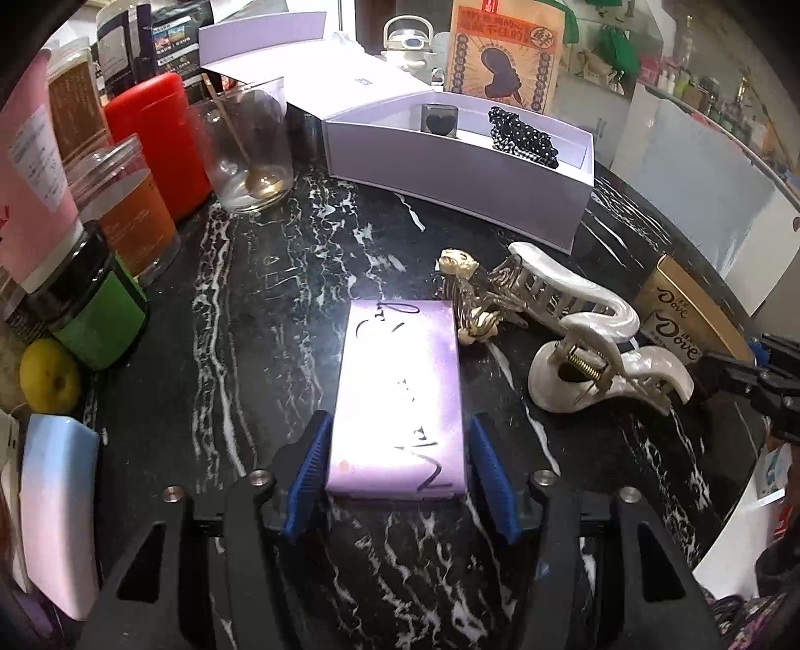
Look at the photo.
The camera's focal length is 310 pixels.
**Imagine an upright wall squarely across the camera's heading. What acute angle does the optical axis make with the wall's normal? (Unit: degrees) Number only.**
53

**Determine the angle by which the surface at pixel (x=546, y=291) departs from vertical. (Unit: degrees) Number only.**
14

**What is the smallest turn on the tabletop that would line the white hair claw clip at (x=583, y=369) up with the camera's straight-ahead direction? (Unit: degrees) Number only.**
51

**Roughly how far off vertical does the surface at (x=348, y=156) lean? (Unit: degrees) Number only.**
1

